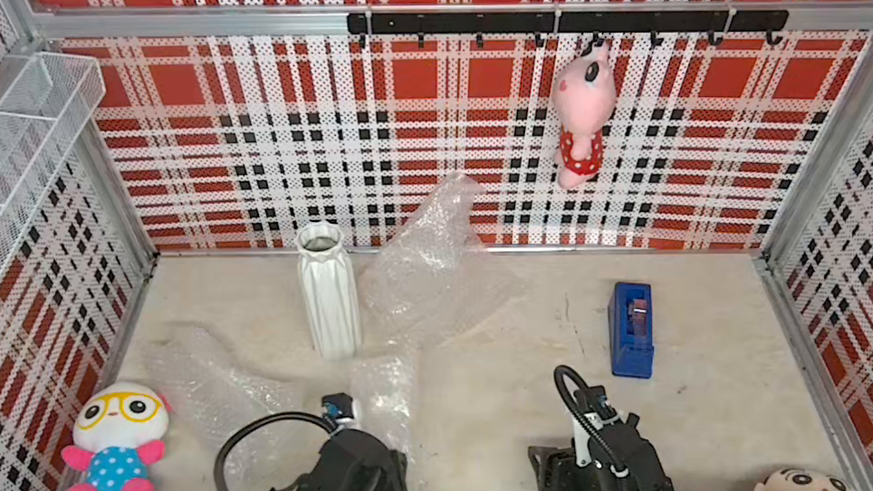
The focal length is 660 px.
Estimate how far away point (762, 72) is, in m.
1.01
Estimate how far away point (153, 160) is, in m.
1.12
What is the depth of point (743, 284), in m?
1.21
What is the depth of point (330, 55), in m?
0.97
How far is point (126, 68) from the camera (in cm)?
98.7
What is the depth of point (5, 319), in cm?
88.0
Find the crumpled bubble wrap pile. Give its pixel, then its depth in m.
(428, 284), 1.184 m
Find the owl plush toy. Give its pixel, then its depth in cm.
(119, 428), 93.1 cm
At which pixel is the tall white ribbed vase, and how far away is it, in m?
(330, 279), 0.944 m
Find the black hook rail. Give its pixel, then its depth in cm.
(718, 23), 90.8 cm
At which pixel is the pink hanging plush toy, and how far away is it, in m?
(584, 83), 0.911 m
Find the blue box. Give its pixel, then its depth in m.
(632, 351), 1.023 m
